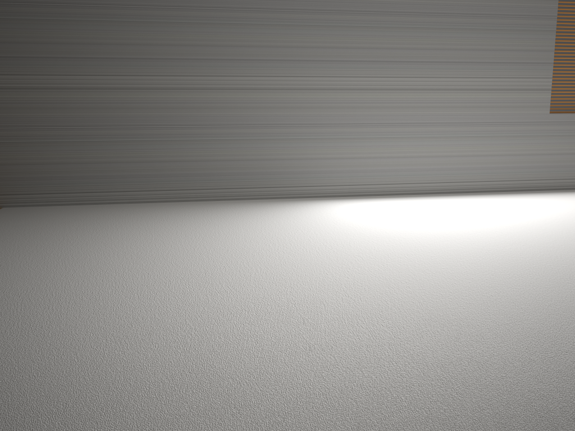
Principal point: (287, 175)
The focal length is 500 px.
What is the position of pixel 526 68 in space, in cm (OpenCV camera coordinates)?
(198, -89, 412)

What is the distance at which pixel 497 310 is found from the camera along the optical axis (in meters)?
1.88

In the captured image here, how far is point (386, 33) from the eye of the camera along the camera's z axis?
3.90m

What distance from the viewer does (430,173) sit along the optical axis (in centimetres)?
414

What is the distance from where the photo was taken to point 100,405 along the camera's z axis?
1298mm

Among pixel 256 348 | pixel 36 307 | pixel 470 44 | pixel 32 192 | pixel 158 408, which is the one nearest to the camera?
pixel 158 408

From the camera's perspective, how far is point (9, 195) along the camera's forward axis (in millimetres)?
3662

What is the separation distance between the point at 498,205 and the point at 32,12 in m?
3.66

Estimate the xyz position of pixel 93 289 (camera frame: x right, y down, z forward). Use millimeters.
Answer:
(-815, 479, 2085)

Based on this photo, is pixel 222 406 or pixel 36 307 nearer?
pixel 222 406

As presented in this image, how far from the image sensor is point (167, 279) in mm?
2206

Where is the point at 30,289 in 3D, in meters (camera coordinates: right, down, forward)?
(-1.08, 0.48, 2.09)

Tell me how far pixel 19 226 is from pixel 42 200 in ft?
1.99

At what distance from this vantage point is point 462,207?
3658 mm

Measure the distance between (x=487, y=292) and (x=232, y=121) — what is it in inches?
92.6

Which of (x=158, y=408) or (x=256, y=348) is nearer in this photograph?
(x=158, y=408)

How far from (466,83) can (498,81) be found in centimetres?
29

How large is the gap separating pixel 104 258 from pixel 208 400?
1375 mm

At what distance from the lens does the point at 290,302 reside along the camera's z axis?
195 centimetres

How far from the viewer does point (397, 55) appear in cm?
394

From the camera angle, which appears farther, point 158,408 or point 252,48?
point 252,48

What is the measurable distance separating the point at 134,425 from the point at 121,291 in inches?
36.1

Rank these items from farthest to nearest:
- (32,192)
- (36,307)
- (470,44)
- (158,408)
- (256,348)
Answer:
(470,44) → (32,192) → (36,307) → (256,348) → (158,408)
